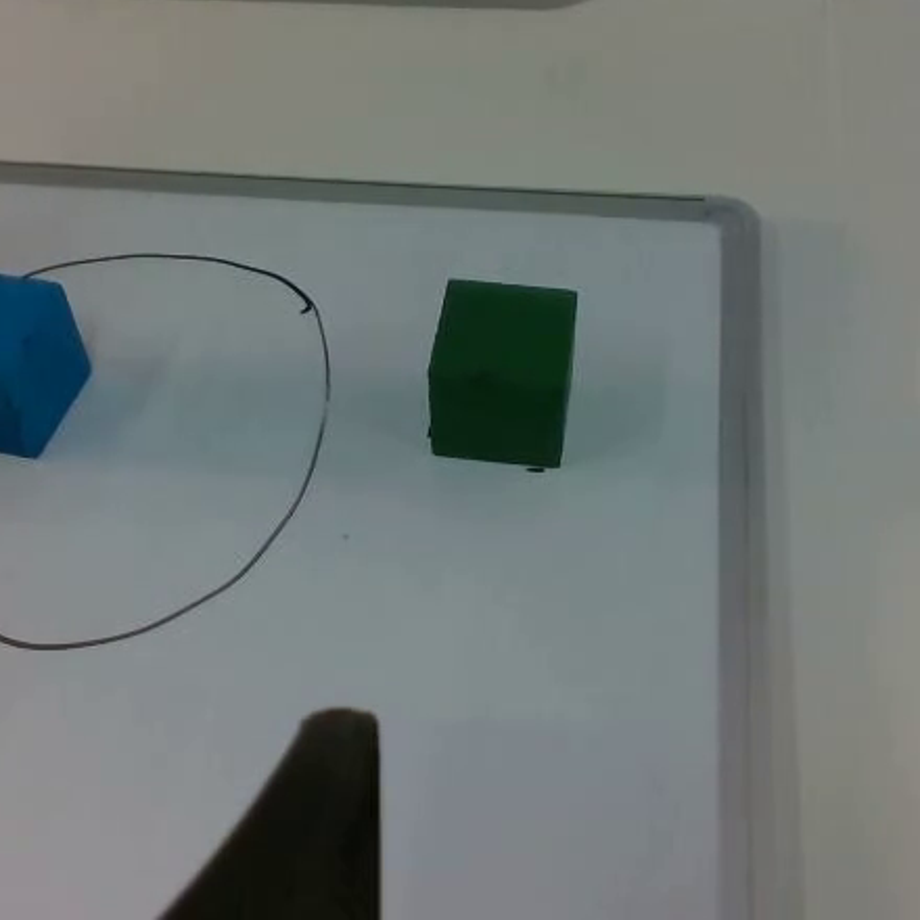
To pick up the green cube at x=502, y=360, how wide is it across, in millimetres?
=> 49 millimetres.
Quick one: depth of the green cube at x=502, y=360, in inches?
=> 17.6 inches.
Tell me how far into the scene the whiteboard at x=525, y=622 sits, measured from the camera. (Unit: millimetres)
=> 436 millimetres.
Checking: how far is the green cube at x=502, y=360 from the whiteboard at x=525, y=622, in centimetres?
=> 9.2 centimetres.
